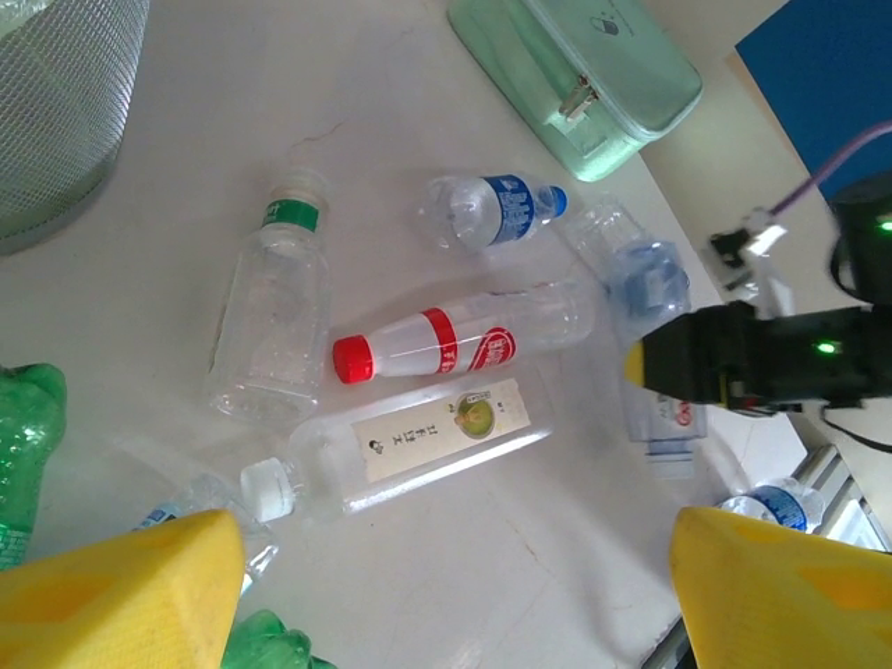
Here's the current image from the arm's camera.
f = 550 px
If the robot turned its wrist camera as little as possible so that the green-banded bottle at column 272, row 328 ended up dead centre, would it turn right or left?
Left

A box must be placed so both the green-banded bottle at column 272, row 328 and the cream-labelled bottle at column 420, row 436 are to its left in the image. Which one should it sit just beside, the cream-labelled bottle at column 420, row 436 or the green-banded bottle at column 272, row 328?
The cream-labelled bottle

